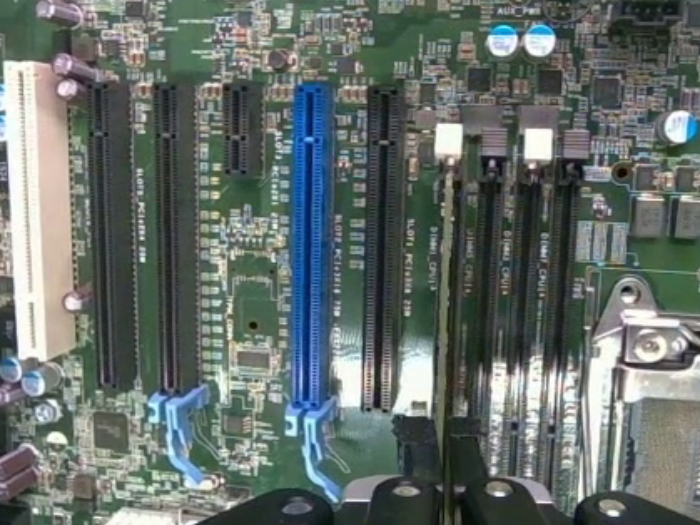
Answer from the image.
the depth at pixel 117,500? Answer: 22.3 cm
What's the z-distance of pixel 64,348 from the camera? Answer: 20.9 cm
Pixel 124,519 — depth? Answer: 21.7 cm
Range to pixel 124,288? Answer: 20.7 cm
